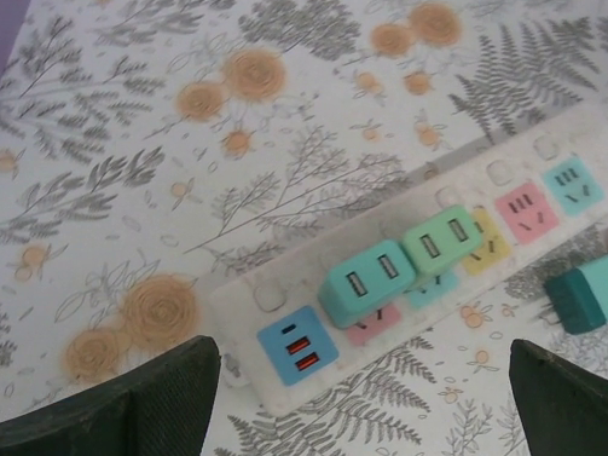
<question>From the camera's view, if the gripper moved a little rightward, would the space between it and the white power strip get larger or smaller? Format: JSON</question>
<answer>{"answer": "larger"}</answer>
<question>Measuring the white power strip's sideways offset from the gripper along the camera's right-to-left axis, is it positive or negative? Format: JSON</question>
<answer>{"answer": "positive"}</answer>
